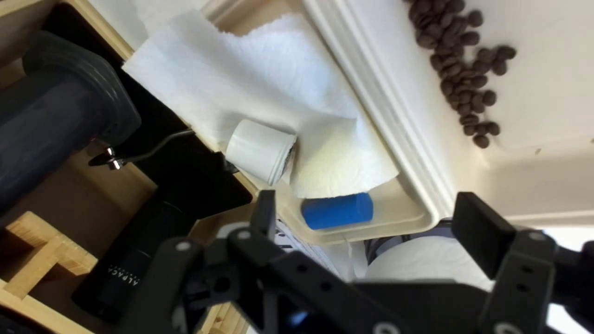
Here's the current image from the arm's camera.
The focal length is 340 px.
Q: Panning which way, left or right, would bring the beige take-away food container at <403, 153> through the centre of the view before it exits?
A: left
B: right
A: B
Q: Pushed sideways the long way to the frame's border, which border does the beige take-away food container at <403, 153> hit, right or left?
A: right
B: left
A: B
